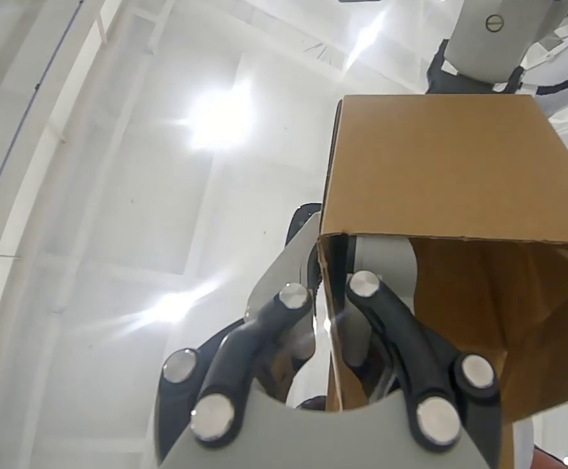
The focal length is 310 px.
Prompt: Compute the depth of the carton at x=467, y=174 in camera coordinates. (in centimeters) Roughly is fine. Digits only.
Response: 10

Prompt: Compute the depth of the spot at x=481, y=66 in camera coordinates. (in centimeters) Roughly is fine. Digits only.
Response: 15

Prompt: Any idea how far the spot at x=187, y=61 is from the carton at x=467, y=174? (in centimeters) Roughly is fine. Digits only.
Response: 445

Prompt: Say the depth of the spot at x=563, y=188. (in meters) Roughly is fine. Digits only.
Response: 0.08

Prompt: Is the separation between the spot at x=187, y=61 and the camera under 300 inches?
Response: yes

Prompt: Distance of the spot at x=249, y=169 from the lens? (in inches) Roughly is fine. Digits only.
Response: 158

